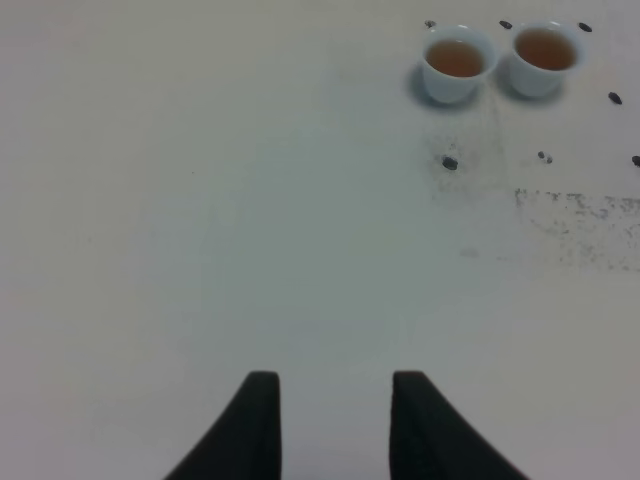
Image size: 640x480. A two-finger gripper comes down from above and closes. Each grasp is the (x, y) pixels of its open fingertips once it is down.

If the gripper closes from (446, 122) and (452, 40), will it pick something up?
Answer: Yes

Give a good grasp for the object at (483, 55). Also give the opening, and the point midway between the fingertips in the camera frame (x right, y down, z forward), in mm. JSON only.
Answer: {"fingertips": [[400, 64], [498, 94]], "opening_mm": 78, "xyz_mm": [94, -125, 462]}

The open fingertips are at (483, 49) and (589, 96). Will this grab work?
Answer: Yes

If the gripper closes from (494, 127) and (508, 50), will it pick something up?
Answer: No

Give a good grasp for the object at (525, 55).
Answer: [[488, 52], [583, 92]]

